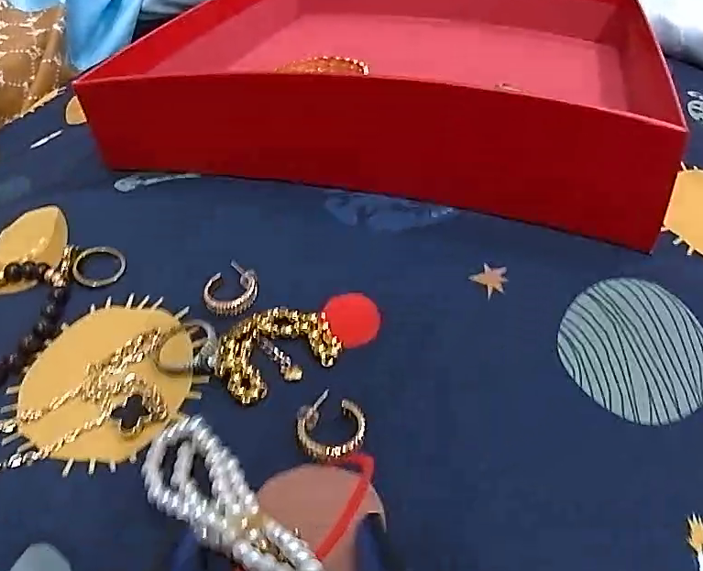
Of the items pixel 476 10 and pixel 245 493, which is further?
pixel 476 10

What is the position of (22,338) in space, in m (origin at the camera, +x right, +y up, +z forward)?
(-0.112, -0.014, 0.171)

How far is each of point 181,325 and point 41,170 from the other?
0.548ft

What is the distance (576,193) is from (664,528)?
10.8 cm

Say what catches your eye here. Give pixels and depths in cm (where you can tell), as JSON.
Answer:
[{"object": "gold hoop earring", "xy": [332, 428]}, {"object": "red box", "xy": [385, 139], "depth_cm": 19.3}, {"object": "pearl bracelet", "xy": [247, 515]}]

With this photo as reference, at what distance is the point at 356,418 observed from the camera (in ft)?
0.473

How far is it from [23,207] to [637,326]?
0.863 feet

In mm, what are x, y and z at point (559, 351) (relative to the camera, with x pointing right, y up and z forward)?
(60, -17, 154)

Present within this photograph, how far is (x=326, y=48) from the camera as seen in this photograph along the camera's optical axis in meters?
0.342

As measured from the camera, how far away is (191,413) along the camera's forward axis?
149 mm

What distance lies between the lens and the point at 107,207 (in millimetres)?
228

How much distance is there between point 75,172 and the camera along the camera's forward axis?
0.260 m

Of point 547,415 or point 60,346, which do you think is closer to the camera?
point 547,415

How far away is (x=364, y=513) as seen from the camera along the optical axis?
125 millimetres

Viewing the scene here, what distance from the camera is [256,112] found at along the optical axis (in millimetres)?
203

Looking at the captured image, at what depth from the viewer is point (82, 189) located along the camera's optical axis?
0.800ft

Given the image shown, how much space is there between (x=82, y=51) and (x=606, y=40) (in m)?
0.400
